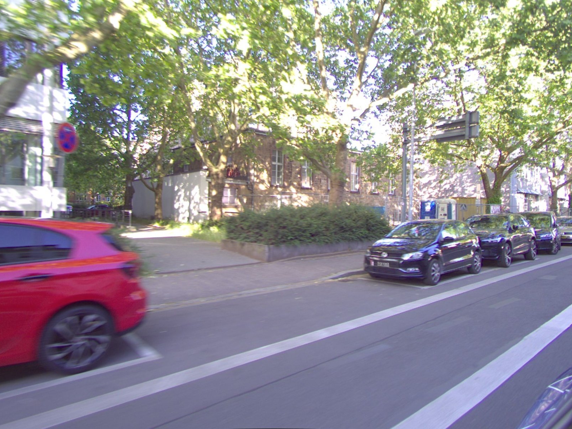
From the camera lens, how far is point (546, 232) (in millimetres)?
14842

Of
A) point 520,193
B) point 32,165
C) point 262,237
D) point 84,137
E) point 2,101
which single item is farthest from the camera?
point 520,193

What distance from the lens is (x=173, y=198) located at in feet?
94.3

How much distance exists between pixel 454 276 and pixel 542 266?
3.89m

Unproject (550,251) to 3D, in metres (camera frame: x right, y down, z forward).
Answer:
(11.10, 1.49, 15.34)

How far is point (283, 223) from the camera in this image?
1056 cm

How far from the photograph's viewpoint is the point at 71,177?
37746mm

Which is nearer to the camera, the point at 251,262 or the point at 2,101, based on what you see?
the point at 2,101

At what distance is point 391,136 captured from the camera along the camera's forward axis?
96.7 feet

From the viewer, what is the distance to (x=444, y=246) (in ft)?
27.5

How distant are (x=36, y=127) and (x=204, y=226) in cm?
935

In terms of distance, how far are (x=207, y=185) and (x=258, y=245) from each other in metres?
16.2

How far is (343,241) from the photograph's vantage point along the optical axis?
1218 cm

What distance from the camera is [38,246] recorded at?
3331 mm

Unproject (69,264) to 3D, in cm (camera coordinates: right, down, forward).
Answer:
(-213, 47, 341)

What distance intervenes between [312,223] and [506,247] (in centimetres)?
583

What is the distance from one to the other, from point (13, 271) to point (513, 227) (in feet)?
42.6

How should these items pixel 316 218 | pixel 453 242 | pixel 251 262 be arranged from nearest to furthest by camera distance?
1. pixel 453 242
2. pixel 251 262
3. pixel 316 218

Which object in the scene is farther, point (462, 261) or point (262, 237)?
point (262, 237)

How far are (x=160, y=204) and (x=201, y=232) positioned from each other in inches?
645

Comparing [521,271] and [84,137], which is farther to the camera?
[84,137]

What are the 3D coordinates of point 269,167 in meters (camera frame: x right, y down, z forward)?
(-1.46, -3.84, 29.71)

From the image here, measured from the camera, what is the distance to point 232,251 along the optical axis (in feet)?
37.2
